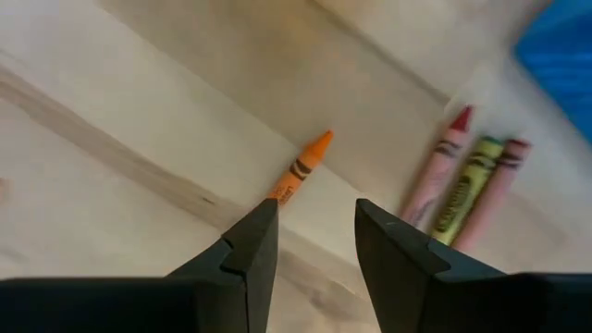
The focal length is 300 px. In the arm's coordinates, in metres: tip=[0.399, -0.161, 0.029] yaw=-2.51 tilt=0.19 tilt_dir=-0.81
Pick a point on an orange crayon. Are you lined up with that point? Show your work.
Orange crayon: at (309, 158)
Going straight down, the gripper lands at: (318, 192)
Gap right in the picture ≈ -0.005 m
Gap up in the picture ≈ 0.016 m
Picture right, in the arm's axes = (cos(yaw), sin(yaw)) = (cos(-2.51), sin(-2.51)) = (-0.807, -0.590)
Picture up, in the arm's axes = (-sin(yaw), cos(yaw)) = (0.590, -0.807)
Move = gap right × picture right + gap up × picture up = -0.005 × (-0.807, -0.590) + 0.016 × (0.590, -0.807) = (0.013, -0.010) m
Target = tip + move = (0.399, -0.161) + (0.013, -0.010) = (0.412, -0.171) m
Length of the move = √(0.013² + (-0.010)²) = 0.016 m
Lined up (within 0.02 m)? 0.016 < 0.02, so yes
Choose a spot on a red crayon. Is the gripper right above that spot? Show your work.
Red crayon: at (428, 191)
Going straight down, the gripper lands at: (318, 192)
Gap right in the picture ≈ 0.051 m
Gap up in the picture ≈ 0.001 m
Picture right, in the arm's axes = (cos(yaw), sin(yaw)) = (cos(-2.51), sin(-2.51)) = (-0.807, -0.590)
Picture up, in the arm's axes = (-sin(yaw), cos(yaw)) = (0.590, -0.807)
Move = gap right × picture right + gap up × picture up = 0.051 × (-0.807, -0.590) + 0.001 × (0.590, -0.807) = (-0.041, -0.031) m
Target = tip + move = (0.399, -0.161) + (-0.041, -0.031) = (0.358, -0.192) m
Length of the move = √((-0.041)² + (-0.031)²) = 0.051 m
Lined up (within 0.02 m)? 0.051 ≥ 0.02, so no
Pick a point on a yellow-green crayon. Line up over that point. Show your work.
Yellow-green crayon: at (487, 151)
Going straight down, the gripper lands at: (318, 192)
Gap right in the picture ≈ 0.076 m
Gap up in the picture ≈ 0.020 m
Picture right, in the arm's axes = (cos(yaw), sin(yaw)) = (cos(-2.51), sin(-2.51)) = (-0.807, -0.590)
Picture up, in the arm's axes = (-sin(yaw), cos(yaw)) = (0.590, -0.807)
Move = gap right × picture right + gap up × picture up = 0.076 × (-0.807, -0.590) + 0.020 × (0.590, -0.807) = (-0.050, -0.061) m
Target = tip + move = (0.399, -0.161) + (-0.050, -0.061) = (0.349, -0.222) m
Length of the move = √((-0.050)² + (-0.061)²) = 0.079 m
Already lined up (within 0.02 m)? 0.079 ≥ 0.02, so no
